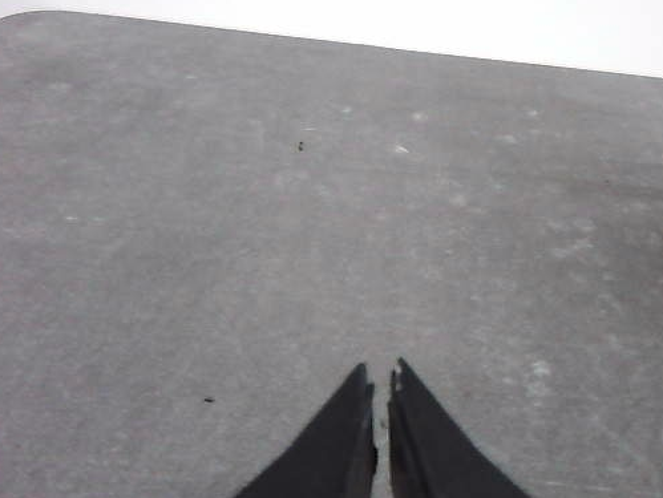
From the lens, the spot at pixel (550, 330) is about 0.31m away.
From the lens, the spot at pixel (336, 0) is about 0.67m away.
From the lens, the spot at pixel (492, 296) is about 0.33m away.
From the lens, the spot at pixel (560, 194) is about 0.43m away.
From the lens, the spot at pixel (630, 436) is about 0.25m away.
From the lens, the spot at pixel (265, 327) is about 0.30m away.
